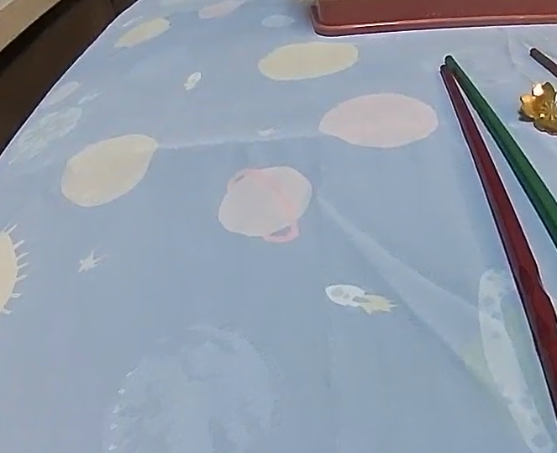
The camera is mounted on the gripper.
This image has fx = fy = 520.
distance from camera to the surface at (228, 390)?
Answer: 133 mm
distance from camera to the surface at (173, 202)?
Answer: 200 mm
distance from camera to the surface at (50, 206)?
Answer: 225 mm
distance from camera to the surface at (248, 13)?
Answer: 361 mm
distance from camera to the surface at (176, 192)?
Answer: 205 mm
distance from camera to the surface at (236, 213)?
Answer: 186 mm
